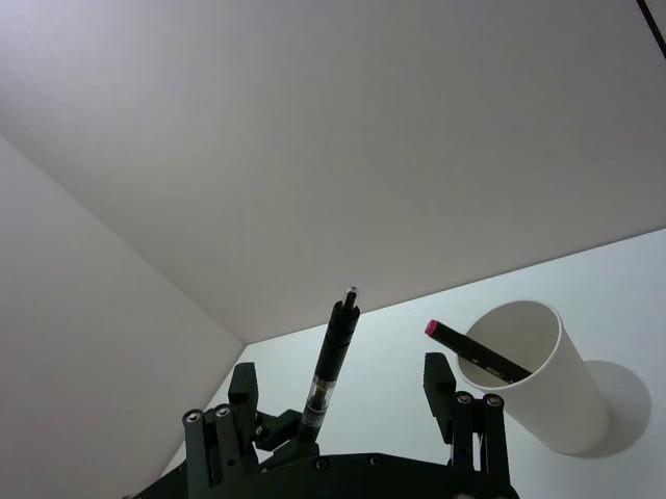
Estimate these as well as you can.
1. Find the distance between the point at [29, 281] and the camera. Give it in cm. Reply in plain English.
Roughly 79.3 cm from the viewpoint.
2. How far does the point at [71, 447] sit from the point at [598, 482]? Give it in cm. Reply in plain English.
The distance is about 85.5 cm.
3. Estimate depth: the point at [71, 447]. Give it in cm. Reply in plain English.
I'd say 76.8 cm.
4. How far back from the lens is the point at [598, 482]? Give it in cm. Reply in plain English.
Approximately 31.6 cm.
